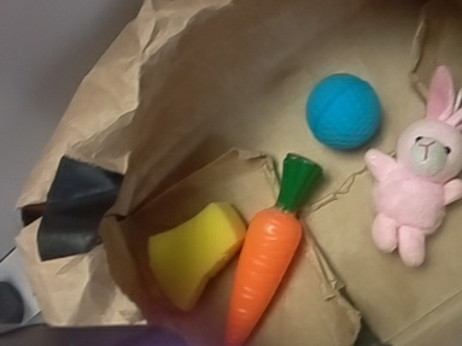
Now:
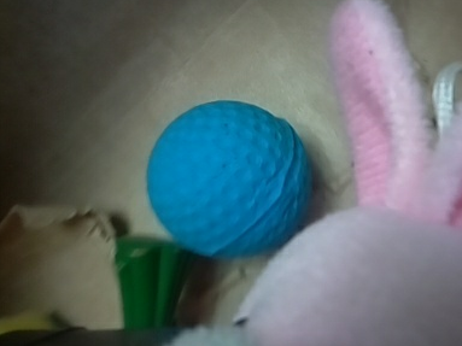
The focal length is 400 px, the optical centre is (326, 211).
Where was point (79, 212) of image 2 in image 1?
[259, 155]
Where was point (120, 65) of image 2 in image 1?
[283, 80]
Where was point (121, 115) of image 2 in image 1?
[280, 106]
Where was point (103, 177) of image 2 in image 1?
[266, 138]
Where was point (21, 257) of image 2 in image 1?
[218, 174]
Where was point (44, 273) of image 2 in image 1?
[230, 184]
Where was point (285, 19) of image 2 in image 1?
[374, 68]
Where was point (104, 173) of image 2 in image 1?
[267, 135]
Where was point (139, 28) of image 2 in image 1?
[296, 61]
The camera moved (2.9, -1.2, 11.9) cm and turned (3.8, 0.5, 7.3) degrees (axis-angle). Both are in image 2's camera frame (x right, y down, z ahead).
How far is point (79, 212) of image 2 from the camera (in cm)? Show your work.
Same point in image 1: (259, 155)
Lens distortion: too large to triangulate
Depth by eye ≈ 11.5 cm
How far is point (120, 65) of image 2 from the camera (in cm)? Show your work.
Same point in image 1: (283, 80)
Lens distortion: too large to triangulate
Depth by eye ≈ 12.3 cm
